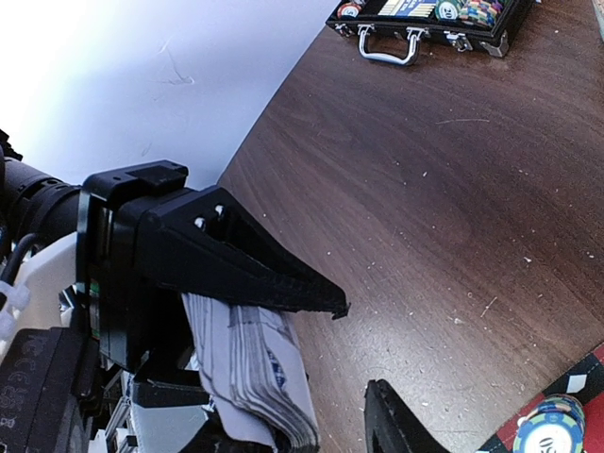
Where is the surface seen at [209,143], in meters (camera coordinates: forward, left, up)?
(0.597, 0.189, 0.156)

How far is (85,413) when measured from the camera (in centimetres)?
6.4

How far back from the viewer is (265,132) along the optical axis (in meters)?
0.515

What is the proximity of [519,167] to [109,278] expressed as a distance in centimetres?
26.8

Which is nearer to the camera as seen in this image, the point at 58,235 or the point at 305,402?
the point at 305,402

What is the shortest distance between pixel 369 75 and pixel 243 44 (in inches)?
10.66

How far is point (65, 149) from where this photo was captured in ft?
1.630

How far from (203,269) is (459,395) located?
203 mm

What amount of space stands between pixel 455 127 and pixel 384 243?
0.414 feet

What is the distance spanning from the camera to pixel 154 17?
0.426 meters

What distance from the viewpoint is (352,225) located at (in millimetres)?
319

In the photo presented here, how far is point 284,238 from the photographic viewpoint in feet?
1.285

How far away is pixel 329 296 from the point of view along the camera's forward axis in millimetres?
119

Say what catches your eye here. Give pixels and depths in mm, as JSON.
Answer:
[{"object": "deck", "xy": [256, 369], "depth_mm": 78}]

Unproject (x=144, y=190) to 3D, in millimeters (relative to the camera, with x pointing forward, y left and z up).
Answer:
(108, 60, 12)

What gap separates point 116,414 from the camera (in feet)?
2.102

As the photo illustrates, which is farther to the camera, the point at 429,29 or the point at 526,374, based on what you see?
the point at 429,29

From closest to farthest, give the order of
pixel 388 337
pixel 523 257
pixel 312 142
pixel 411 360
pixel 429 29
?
1. pixel 523 257
2. pixel 411 360
3. pixel 388 337
4. pixel 429 29
5. pixel 312 142
